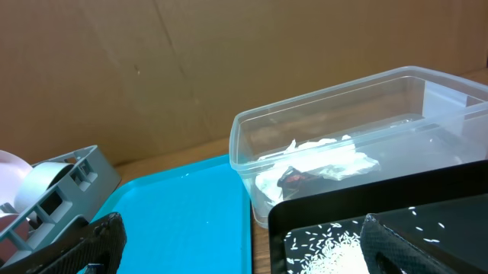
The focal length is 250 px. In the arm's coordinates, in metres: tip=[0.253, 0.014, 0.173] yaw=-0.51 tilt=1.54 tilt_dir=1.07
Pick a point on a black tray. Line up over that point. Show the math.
Black tray: at (458, 182)
Where the gripper would land: below the image
Error right in the image ≈ 0.202 m
Error up in the image ≈ 0.155 m
Image right, in the arm's axes = (cos(yaw), sin(yaw)) = (cos(-0.51), sin(-0.51)) = (0.873, -0.488)
Image up, in the arm's axes = (-sin(yaw), cos(yaw)) = (0.488, 0.873)
Move = error right × image right + error up × image up = 0.202 × (0.873, -0.488) + 0.155 × (0.488, 0.873) = (0.252, 0.037) m
Target = tip + move = (0.253, 0.014) + (0.252, 0.037) = (0.505, 0.051) m
Distance to move = √(0.252² + 0.037²) = 0.255 m
Already lined up (within 0.02 m)? 0.255 ≥ 0.02, so no
